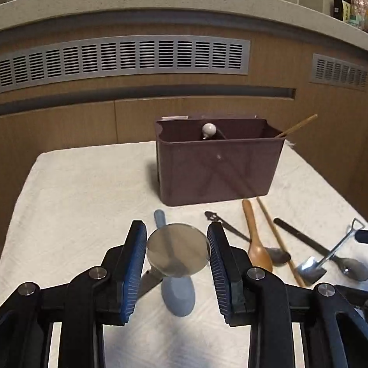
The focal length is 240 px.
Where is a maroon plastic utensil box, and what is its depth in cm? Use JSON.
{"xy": [219, 162], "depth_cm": 31.8}
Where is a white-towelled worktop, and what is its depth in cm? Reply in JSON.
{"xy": [81, 197], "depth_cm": 35.2}
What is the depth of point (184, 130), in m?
0.365
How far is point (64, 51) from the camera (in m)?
0.390
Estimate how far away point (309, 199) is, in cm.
35.9
